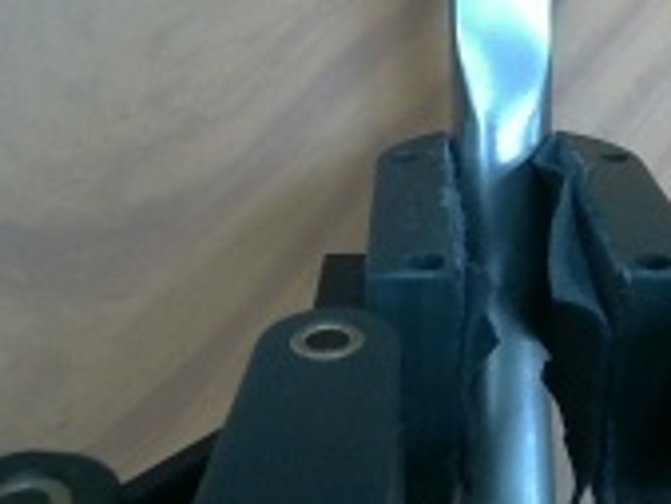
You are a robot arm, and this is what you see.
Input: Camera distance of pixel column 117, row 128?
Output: approx. 108 millimeters
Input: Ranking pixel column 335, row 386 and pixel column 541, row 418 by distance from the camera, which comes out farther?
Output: pixel column 541, row 418
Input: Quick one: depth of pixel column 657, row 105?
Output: approx. 118 millimeters
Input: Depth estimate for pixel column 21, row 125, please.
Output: approx. 107 millimeters
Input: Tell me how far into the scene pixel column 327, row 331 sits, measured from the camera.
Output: approx. 75 millimeters
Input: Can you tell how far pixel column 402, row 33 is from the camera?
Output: approx. 113 millimeters
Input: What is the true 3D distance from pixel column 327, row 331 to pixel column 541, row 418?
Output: approx. 33 millimeters
